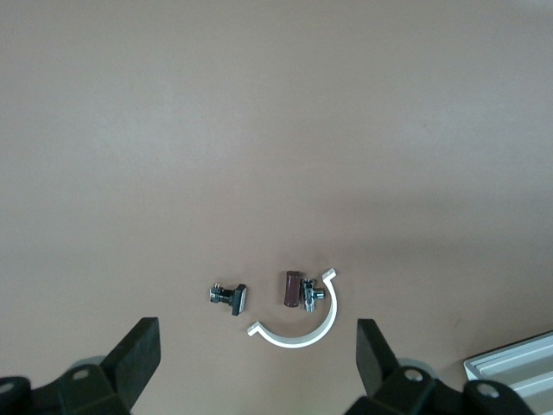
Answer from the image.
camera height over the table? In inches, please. Roughly 23.7 inches.
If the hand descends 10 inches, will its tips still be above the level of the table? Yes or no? Yes.
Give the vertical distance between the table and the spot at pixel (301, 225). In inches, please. Roughly 0.0 inches.
